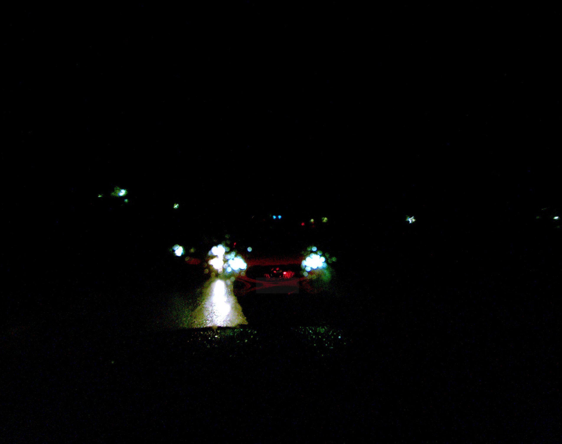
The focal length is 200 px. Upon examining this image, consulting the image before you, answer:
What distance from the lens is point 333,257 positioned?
895 centimetres

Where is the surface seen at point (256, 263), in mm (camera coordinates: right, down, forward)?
(-462, 709, 3521)

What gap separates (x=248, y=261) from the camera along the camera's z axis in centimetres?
369

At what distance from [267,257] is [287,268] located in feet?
1.80

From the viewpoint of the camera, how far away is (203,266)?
5.69m

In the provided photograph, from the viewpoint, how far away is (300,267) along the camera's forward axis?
340 cm

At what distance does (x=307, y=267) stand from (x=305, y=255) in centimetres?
49

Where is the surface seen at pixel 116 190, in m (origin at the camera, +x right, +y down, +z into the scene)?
(-49.63, -10.27, 59.22)

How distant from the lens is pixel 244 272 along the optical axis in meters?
3.34

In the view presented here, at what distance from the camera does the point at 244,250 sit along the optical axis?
14.3 ft

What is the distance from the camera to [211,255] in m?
5.87

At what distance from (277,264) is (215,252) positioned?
3.12 m

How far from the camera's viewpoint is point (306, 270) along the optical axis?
3.36m

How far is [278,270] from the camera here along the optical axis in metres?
3.29

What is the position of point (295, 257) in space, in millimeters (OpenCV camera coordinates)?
(255, 643, 3770)
